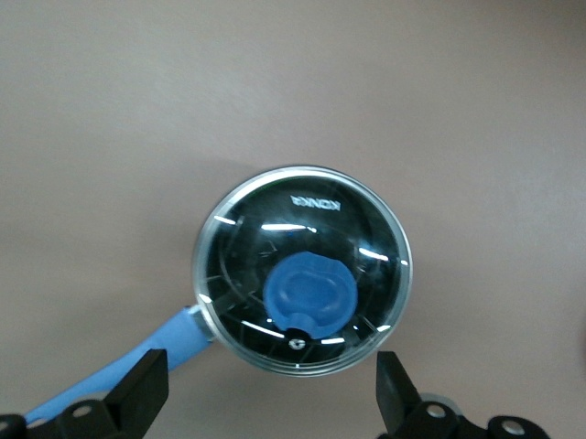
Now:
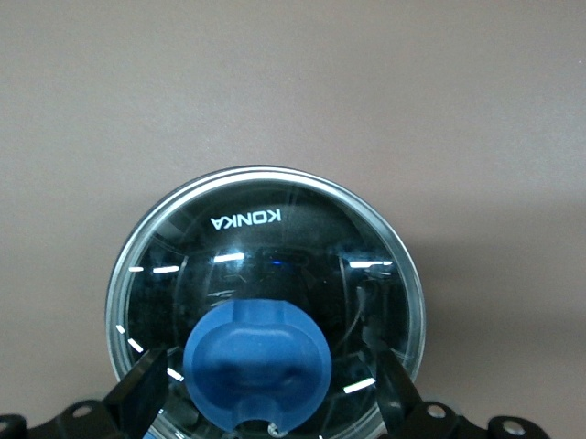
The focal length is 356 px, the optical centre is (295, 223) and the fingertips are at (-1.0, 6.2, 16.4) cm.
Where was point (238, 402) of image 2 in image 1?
[292, 315]
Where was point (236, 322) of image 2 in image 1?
[306, 266]
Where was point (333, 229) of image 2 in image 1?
[369, 226]
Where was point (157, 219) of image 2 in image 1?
[253, 185]
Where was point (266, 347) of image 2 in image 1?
[318, 286]
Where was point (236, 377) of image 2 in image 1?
[296, 299]
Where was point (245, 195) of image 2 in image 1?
[319, 185]
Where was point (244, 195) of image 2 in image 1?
[318, 185]
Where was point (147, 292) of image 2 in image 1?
[236, 233]
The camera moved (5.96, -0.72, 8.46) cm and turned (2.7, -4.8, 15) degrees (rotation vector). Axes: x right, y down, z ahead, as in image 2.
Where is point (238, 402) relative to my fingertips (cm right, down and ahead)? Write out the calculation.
Same point in image 1: (292, 315)
Lens distortion: small
Corrected for the turn = (292, 315) rotated by (-2.7, 4.8, -15) degrees = (348, 327)
Disparity in x = 348 - 238 = 110 px
Pixels from centre = 348 - 295 = 53 px
Depth = (focal length × move right - pixels from centre × move ahead) / disparity = (356 × 5.96 - 53 × 8.46) / 110 = (2121.76 - 448.38) / 110 = 1673.38 / 110 = 15.2 cm
Right of the camera = (x - centre x) × depth / focal length = (238 - 295) × 15.2 / 356 = -2.4 cm
Down from the camera = (y - centre y) × depth / focal length = (402 - 223) × 15.2 / 356 = 7.6 cm
From the fingertips = (right, down, depth) - fingertips = (-2.4, 7.6, 15.2) - (-1.0, 6.2, 16.4) = (-1.4, 1.4, -1.2) cm
Between the fingers? maybe
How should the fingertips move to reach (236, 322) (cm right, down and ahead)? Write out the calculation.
Same point in image 1: (306, 266)
Lens distortion: small
Corrected for the turn = (306, 266) rotated by (-2.7, 4.8, -15) degrees = (349, 275)
Disparity in x = 349 - 236 = 113 px
Pixels from centre = 349 - 295 = 54 px
Depth = (focal length × move right - pixels from centre × move ahead) / disparity = (356 × 5.96 - 54 × 8.46) / 113 = (2121.76 - 456.84) / 113 = 1664.92 / 113 = 14.7 cm
Right of the camera = (x - centre x) × depth / focal length = (236 - 295) × 14.7 / 356 = -2.4 cm
Down from the camera = (y - centre y) × depth / focal length = (322 - 223) × 14.7 / 356 = 4.1 cm
From the fingertips = (right, down, depth) - fingertips = (-2.4, 4.1, 14.7) - (-1.0, 6.2, 16.4) = (-1.4, -2.1, -1.7) cm
Between the fingers? no
